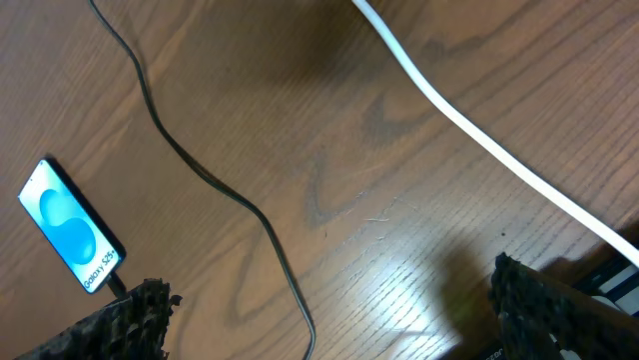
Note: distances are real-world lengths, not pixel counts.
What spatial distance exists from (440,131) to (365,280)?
5.59 inches

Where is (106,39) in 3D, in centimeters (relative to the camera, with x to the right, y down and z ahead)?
(-22.4, -14.8, 34.1)

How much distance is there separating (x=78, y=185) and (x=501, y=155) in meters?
0.433

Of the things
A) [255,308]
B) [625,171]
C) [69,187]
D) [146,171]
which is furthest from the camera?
[69,187]

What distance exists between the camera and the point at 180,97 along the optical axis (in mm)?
322

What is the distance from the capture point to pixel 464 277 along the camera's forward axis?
0.865 ft

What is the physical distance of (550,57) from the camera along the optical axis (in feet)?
0.769

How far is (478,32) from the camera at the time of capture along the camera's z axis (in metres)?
0.245

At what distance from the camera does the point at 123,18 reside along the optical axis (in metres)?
0.333

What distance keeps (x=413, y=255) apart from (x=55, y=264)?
0.417 metres

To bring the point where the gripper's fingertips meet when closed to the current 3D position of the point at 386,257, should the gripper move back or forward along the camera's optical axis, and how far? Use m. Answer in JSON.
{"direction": "forward", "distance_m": 0.185}

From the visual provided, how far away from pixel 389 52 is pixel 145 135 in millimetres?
257

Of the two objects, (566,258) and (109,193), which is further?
(109,193)

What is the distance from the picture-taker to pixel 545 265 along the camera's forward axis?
247mm

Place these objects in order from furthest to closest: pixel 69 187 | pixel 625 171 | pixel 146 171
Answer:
pixel 69 187 > pixel 146 171 > pixel 625 171

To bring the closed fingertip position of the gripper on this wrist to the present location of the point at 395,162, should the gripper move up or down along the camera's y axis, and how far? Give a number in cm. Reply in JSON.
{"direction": "up", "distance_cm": 4.8}

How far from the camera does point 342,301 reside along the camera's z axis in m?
0.294

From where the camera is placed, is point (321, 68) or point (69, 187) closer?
point (321, 68)

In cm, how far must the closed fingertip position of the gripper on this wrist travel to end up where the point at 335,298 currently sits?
21.5

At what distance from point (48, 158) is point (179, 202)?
0.187 meters

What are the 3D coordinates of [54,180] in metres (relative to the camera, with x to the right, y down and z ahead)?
(-0.299, 0.002, 0.366)

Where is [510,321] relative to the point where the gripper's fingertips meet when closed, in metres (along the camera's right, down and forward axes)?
(0.050, 0.002, -0.012)

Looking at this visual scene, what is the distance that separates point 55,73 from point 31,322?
0.313m

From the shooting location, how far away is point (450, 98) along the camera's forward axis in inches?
10.03

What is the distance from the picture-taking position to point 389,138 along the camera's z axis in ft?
0.886

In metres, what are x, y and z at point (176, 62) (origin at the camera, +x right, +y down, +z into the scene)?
(-0.139, -0.115, 0.320)
